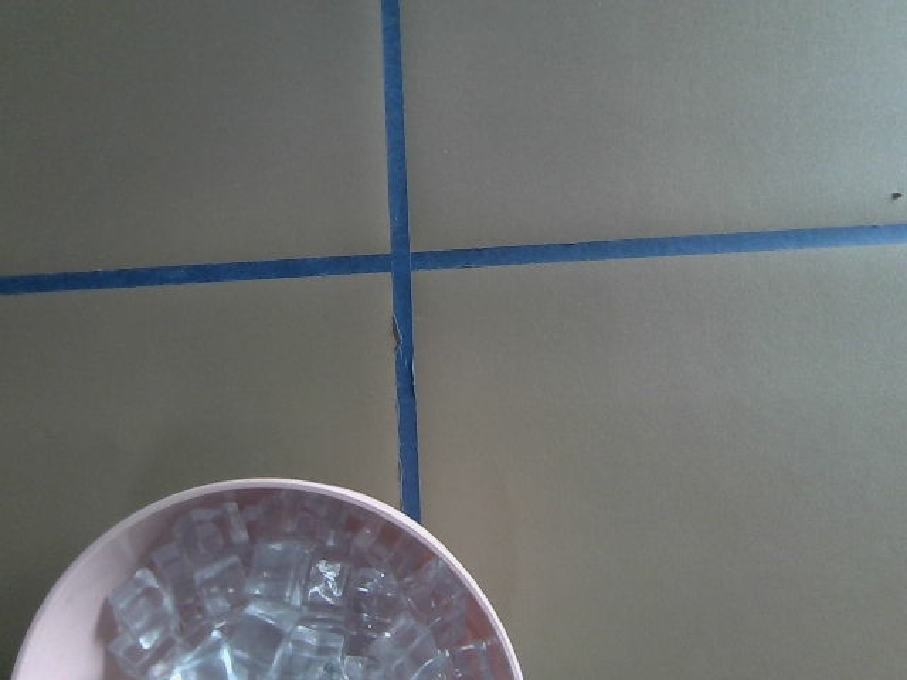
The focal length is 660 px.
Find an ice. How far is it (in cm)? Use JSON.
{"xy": [282, 609], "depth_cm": 28.1}
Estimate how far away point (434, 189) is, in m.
0.352
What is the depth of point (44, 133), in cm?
36.2
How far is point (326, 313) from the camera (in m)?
0.351
